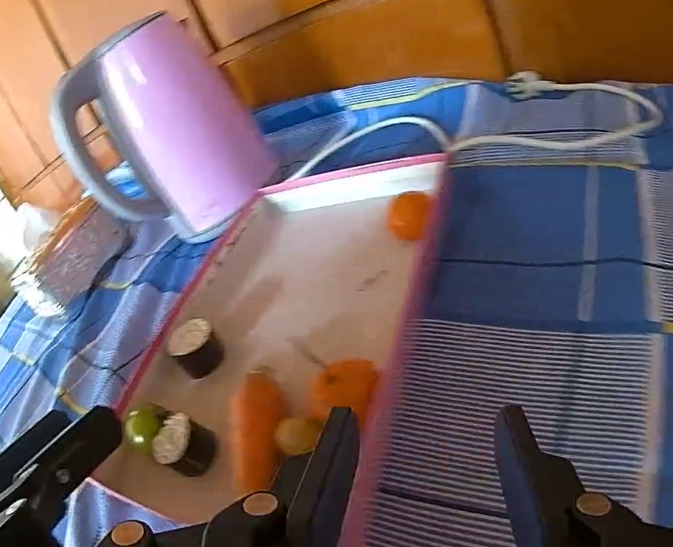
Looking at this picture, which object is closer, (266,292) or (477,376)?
(477,376)

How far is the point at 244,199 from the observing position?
466 millimetres

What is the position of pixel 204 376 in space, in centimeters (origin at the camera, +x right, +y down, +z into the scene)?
(-9.5, 7.0, 30.4)

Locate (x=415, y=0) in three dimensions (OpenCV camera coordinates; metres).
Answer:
(0.073, -0.303, 0.430)

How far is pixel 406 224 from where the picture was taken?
307mm

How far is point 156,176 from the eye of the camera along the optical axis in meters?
0.436

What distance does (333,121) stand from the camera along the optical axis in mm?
558

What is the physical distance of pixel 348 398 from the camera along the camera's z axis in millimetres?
203

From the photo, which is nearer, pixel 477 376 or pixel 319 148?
pixel 477 376

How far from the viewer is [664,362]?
0.171 metres

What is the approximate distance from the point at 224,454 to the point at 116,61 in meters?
0.365

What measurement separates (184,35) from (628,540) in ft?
1.645

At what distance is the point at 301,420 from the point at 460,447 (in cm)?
7.7

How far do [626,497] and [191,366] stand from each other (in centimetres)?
26.9

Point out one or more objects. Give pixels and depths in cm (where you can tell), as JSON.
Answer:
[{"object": "carrot", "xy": [255, 424], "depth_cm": 22.1}, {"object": "yellowish fruit", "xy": [296, 435], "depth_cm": 20.8}, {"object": "pink-rimmed tray", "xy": [418, 252]}, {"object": "pink kettle", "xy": [170, 134], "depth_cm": 41.6}, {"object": "green fruit", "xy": [142, 424], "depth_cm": 25.1}]

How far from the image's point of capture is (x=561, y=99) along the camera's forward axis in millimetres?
378

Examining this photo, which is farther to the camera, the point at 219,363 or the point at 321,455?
the point at 219,363

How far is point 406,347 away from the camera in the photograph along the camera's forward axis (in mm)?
234
